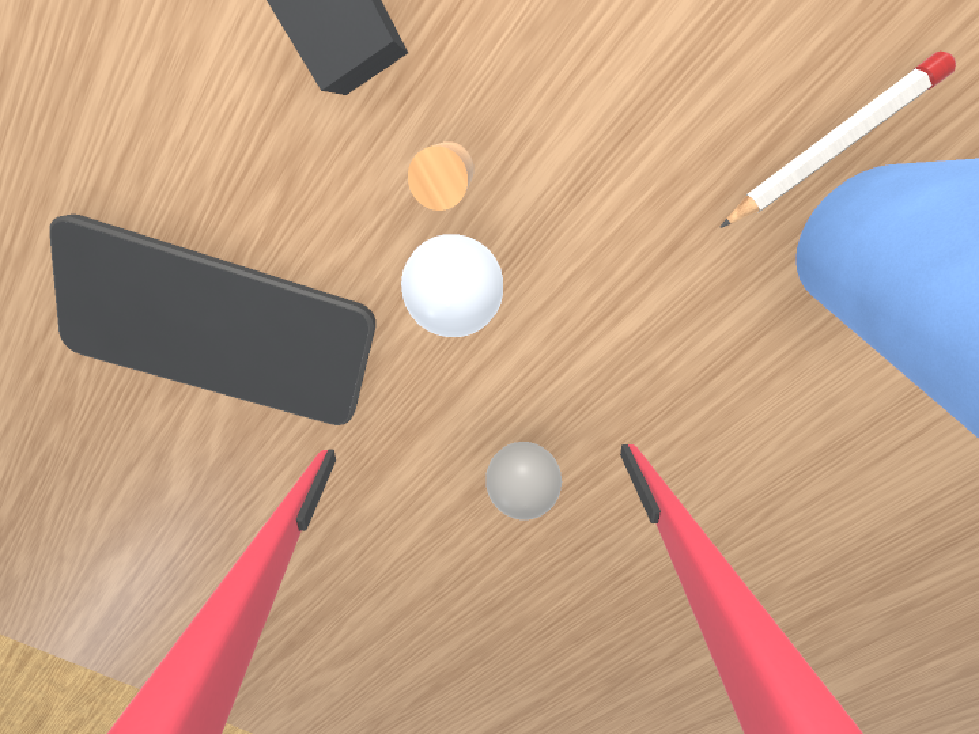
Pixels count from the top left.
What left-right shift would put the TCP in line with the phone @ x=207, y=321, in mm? left: 128 mm
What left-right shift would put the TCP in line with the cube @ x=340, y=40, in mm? left: 43 mm
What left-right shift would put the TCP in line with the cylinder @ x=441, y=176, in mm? left: 12 mm
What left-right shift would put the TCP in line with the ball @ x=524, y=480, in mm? right: 22 mm
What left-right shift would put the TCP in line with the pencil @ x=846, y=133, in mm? right: 142 mm
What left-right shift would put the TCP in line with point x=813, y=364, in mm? right: 168 mm
